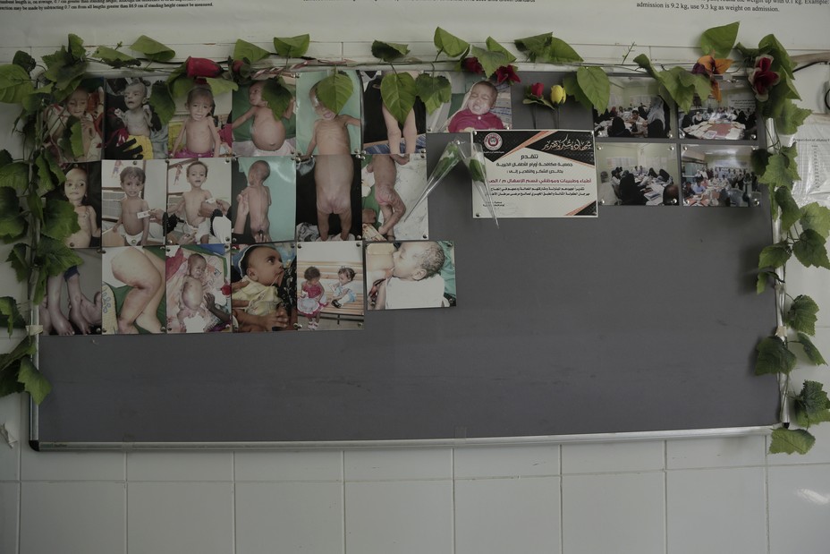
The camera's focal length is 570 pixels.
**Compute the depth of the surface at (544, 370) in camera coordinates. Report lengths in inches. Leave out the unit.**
53.9

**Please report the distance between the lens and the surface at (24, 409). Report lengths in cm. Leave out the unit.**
137.2

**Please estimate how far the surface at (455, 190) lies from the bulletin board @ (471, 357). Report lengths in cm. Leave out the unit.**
40.0

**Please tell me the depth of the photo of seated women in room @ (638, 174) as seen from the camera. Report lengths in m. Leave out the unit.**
1.384

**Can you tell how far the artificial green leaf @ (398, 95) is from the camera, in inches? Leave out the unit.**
53.0

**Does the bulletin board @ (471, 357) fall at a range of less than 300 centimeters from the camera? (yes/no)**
yes

